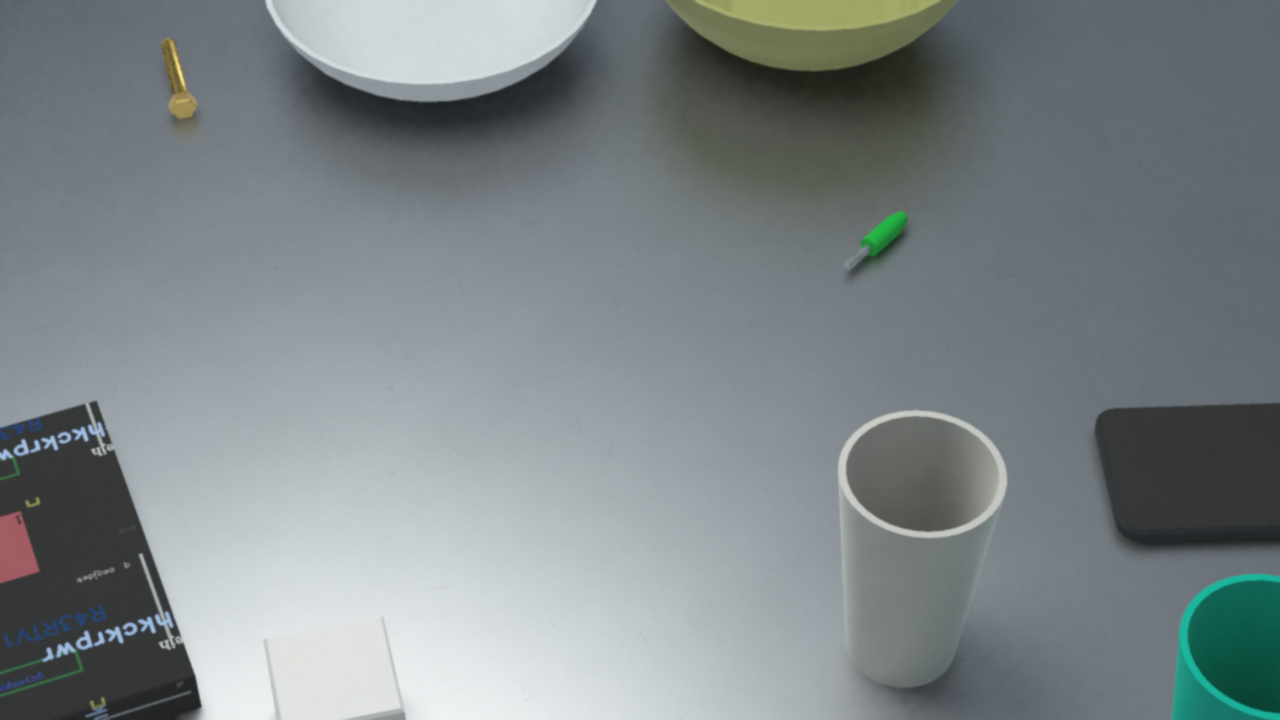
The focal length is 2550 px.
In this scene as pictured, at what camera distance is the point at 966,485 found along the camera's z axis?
1.04 meters

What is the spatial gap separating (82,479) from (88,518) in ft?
0.08

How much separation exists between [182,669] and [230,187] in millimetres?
320

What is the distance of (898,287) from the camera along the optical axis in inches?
48.92

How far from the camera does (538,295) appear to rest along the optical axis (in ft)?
4.06

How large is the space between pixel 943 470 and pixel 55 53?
576mm

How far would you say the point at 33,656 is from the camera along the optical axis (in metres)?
1.06

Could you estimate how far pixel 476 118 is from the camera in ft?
4.35

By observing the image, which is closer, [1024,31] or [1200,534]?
[1200,534]

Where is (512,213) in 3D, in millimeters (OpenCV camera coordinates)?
(-64, -73, 1278)

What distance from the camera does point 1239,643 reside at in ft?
3.31

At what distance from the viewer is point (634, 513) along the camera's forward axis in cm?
114.3

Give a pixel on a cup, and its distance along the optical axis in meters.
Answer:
(910,569), 1.008 meters

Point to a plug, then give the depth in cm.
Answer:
(879, 237), 125.3 cm

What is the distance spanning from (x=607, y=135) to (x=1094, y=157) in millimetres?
250

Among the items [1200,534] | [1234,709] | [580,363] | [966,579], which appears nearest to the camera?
[1234,709]

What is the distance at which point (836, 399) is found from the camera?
46.91 inches

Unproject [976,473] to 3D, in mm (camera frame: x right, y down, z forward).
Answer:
(137, 46, 1036)

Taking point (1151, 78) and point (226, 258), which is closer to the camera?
point (226, 258)
